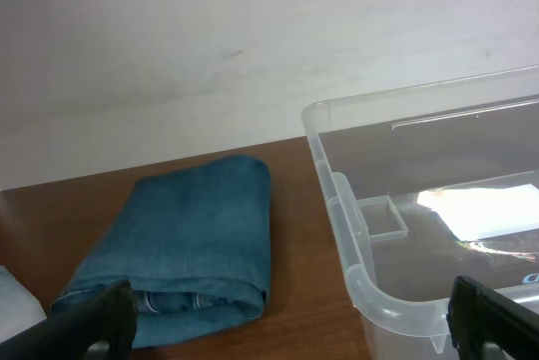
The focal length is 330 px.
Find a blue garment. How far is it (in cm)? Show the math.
Location: (185, 245)
Edge pixels: (70, 283), (269, 232)
Size in the image = √((269 − 70)² + (283 − 232)²) = 205 px
True size ≈ 19.0 cm
Depth = focal length × true size ÷ size in the image = 330 × 19.0 ÷ 205 = 30.6 cm
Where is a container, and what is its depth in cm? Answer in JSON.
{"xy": [464, 163], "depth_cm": 39.2}
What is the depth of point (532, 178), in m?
0.395
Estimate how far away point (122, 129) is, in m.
0.599
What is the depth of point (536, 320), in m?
0.067
